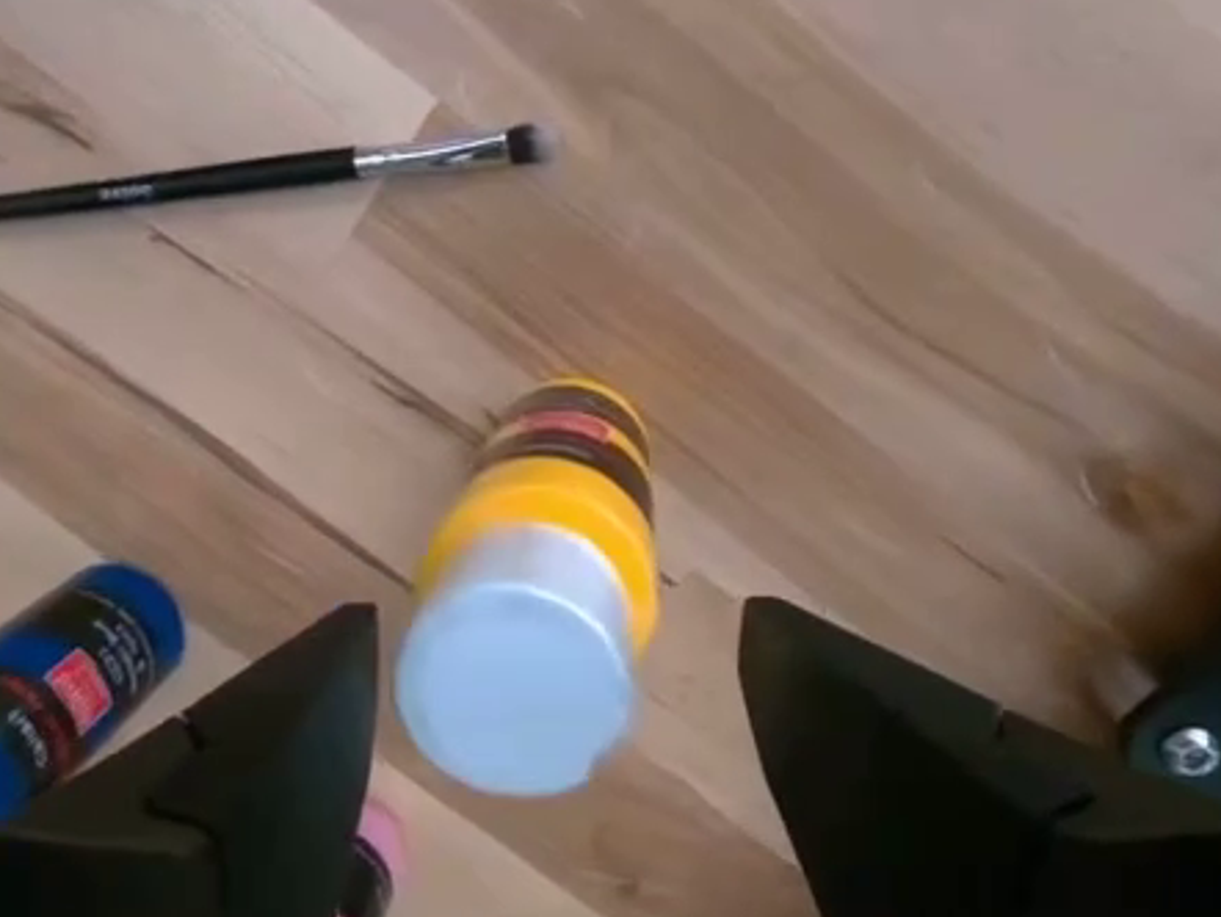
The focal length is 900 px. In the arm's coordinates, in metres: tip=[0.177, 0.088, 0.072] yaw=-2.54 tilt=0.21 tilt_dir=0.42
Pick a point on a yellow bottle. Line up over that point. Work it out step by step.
Yellow bottle: at (537, 581)
Spot straight below the gripper: (574, 631)
Error right in the image ~ -0.004 m
Error up in the image ~ 0.010 m
Image right, in the arm's axes = (cos(yaw), sin(yaw)) = (cos(-2.54), sin(-2.54)) = (-0.824, -0.566)
Image up, in the arm's axes = (-sin(yaw), cos(yaw)) = (0.566, -0.824)
Move = error right * image right + error up * image up = -0.004 * (-0.824, -0.566) + 0.010 * (0.566, -0.824) = (0.009, -0.006) m
New position = tip + move = (0.177, 0.088) + (0.009, -0.006) = (0.186, 0.082) m
Length of the move = sqrt(0.009**2 + (-0.006)**2) = 0.011 m
Already lined up (within 0.02 m)? 0.011 < 0.02, so yes
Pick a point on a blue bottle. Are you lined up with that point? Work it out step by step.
Blue bottle: at (4, 705)
Spot straight below the gripper: (574, 631)
Error right in the image ~ -0.105 m
Error up in the image ~ -0.038 m
Image right, in the arm's axes = (cos(yaw), sin(yaw)) = (cos(-2.54), sin(-2.54)) = (-0.824, -0.566)
Image up, in the arm's axes = (-sin(yaw), cos(yaw)) = (0.566, -0.824)
Move = error right * image right + error up * image up = -0.105 * (-0.824, -0.566) + (-0.038) * (0.566, -0.824) = (0.065, 0.091) m
New position = tip + move = (0.177, 0.088) + (0.065, 0.091) = (0.242, 0.179) m
Length of the move = sqrt(0.065**2 + 0.091**2) = 0.112 m
Lined up (within 0.02 m)? 0.112 >= 0.02, so no
